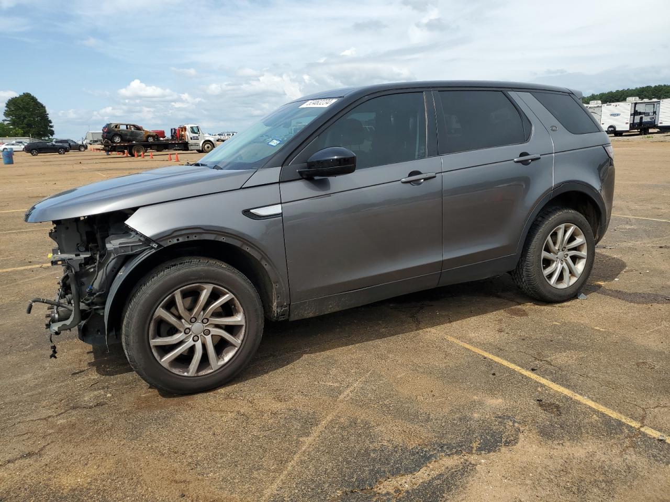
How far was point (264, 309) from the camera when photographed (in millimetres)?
3605

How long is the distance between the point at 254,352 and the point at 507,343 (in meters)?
1.86

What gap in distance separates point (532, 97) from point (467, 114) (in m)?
0.84

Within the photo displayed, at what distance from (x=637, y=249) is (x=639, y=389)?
13.1ft

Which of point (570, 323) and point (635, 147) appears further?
point (635, 147)

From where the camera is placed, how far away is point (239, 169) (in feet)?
11.6

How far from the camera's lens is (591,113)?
513 cm

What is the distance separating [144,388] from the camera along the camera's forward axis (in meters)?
3.40

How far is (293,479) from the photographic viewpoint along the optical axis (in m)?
2.47

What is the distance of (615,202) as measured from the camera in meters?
10.2

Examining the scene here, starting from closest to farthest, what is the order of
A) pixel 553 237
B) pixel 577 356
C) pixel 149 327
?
pixel 149 327 → pixel 577 356 → pixel 553 237

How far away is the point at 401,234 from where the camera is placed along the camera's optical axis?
3791 millimetres

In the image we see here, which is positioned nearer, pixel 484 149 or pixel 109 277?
pixel 109 277

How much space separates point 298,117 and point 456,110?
124 cm

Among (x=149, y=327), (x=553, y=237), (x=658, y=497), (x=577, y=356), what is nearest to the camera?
(x=658, y=497)

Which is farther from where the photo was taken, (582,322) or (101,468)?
(582,322)

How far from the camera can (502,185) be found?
418 cm

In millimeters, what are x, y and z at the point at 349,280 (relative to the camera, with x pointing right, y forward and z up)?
(103, 3678, -201)

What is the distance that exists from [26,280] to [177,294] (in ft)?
12.0

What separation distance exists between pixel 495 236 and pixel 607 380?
1.38 metres

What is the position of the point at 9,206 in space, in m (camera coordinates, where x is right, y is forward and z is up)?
(-7.25, 11.85, 0.98)

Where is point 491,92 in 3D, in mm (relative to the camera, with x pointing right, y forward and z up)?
(1306, 4434, 1323)

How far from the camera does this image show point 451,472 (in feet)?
8.12
